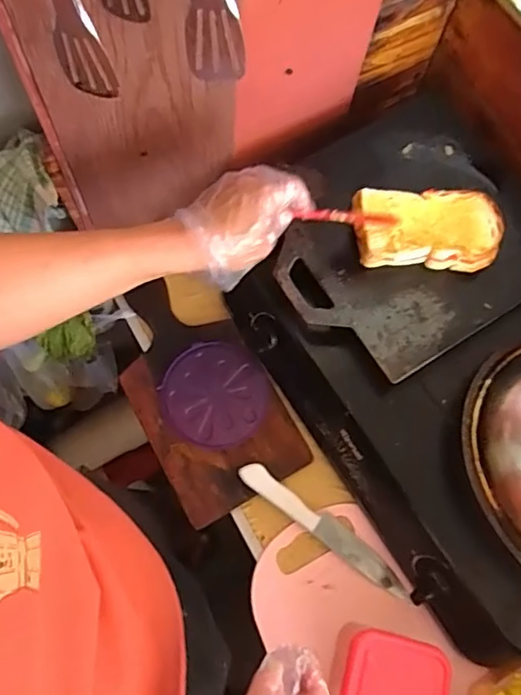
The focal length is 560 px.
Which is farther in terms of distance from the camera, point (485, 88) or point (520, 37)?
point (485, 88)

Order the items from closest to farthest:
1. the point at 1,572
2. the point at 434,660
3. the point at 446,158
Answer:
the point at 1,572 → the point at 434,660 → the point at 446,158

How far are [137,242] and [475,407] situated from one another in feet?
1.343

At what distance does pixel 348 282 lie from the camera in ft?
2.150

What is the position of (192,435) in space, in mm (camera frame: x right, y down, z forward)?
(-88, 112, 721)

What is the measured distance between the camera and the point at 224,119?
0.649 metres

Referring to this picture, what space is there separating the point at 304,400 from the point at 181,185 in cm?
31.8

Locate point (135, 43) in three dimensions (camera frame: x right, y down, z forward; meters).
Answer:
(-0.113, -0.273, 0.499)

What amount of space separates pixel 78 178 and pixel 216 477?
0.396m

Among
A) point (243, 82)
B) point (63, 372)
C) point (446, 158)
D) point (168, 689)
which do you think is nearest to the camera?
point (168, 689)

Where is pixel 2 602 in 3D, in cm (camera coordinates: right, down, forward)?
(-11.4, 11.3, 24.9)

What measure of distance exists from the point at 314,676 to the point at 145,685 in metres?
0.117

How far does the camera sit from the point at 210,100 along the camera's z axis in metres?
0.613

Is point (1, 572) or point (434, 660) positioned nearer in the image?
point (1, 572)

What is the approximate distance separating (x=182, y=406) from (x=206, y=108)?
1.189 ft

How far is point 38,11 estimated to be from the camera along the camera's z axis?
1.449 ft

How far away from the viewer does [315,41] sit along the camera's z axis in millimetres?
611

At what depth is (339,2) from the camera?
57.3 cm

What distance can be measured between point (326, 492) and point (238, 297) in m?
0.284

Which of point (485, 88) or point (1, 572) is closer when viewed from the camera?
point (1, 572)

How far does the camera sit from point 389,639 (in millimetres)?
578

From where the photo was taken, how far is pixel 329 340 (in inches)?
28.96

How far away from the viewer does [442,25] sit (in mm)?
730
